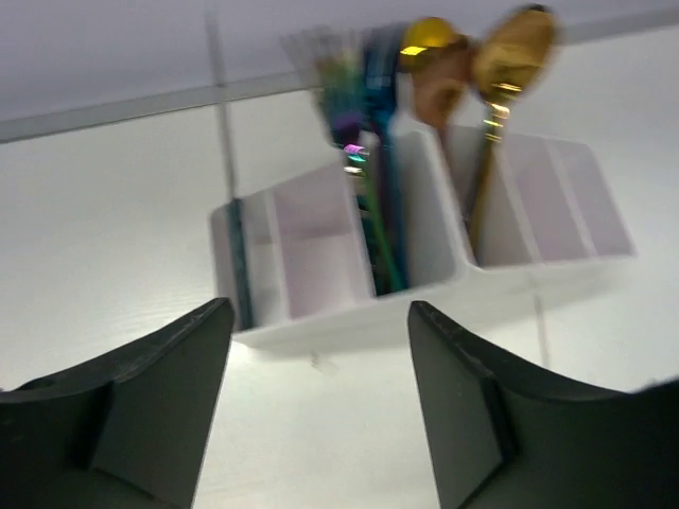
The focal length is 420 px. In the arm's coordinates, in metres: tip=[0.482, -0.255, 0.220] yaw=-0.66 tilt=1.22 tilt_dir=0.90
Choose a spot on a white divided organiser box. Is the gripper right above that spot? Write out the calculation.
White divided organiser box: at (553, 225)
Where the gripper would land: (319, 362)
Gap right in the picture: about 0.175 m
Gap up in the picture: about 0.096 m
Picture right, in the arm's axes = (cos(yaw), sin(yaw)) = (cos(-0.66), sin(-0.66)) = (0.790, -0.613)
Picture up, in the arm's axes = (-sin(yaw), cos(yaw)) = (0.613, 0.790)
Move = gap right * picture right + gap up * picture up = 0.175 * (0.790, -0.613) + 0.096 * (0.613, 0.790) = (0.197, -0.031) m
Goal = tip + move = (0.482, -0.255) + (0.197, -0.031) = (0.679, -0.286) m
Length of the move = sqrt(0.197^2 + (-0.031)^2) = 0.199 m
Lined up (within 0.02 m)? 0.199 >= 0.02, so no
